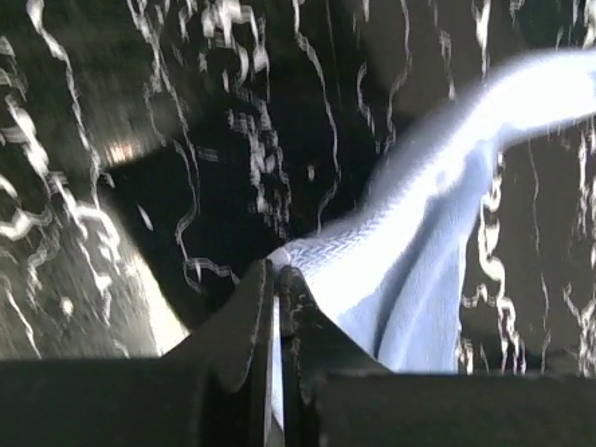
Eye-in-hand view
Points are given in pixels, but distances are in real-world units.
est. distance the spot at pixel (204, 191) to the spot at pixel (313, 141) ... 7 centimeters
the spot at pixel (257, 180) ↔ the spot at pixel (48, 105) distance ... 12 centimeters
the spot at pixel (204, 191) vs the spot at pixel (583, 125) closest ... The spot at pixel (204, 191)
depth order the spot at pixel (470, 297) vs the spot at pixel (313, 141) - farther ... The spot at pixel (470, 297)
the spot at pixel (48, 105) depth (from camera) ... 24 centimeters
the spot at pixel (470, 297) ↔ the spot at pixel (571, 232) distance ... 12 centimeters
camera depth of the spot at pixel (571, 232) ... 46 centimeters
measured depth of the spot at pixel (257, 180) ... 30 centimeters
